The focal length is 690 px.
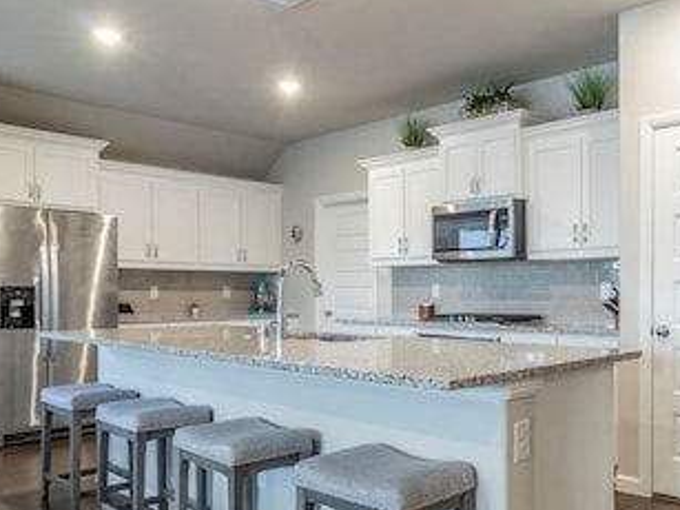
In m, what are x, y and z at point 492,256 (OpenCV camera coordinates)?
(1.09, 0.01, 4.79)

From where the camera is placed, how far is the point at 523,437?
200cm

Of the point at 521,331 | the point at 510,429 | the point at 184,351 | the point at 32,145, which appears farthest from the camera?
the point at 32,145

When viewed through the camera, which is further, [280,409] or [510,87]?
[510,87]

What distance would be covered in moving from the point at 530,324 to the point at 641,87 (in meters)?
1.81

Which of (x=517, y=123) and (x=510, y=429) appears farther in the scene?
(x=517, y=123)

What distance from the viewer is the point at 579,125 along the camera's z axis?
436cm

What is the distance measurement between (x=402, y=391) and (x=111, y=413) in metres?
1.64

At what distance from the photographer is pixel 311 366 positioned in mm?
2190

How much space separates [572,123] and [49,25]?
318cm

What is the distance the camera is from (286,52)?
15.4 feet

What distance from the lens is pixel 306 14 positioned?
405 centimetres

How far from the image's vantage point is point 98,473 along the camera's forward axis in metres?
3.50

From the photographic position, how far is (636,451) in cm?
346

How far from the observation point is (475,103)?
5.06 metres

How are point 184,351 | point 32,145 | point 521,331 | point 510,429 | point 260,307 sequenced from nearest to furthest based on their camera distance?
point 510,429, point 184,351, point 521,331, point 32,145, point 260,307

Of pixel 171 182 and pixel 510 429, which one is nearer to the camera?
pixel 510 429

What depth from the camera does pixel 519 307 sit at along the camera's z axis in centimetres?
519

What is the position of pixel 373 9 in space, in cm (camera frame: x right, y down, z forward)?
(21, -134, 393)

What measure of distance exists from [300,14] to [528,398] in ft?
9.19

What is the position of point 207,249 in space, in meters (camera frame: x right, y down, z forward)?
(-1.25, -0.03, 7.12)

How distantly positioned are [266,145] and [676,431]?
523cm

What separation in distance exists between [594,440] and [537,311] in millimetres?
2772
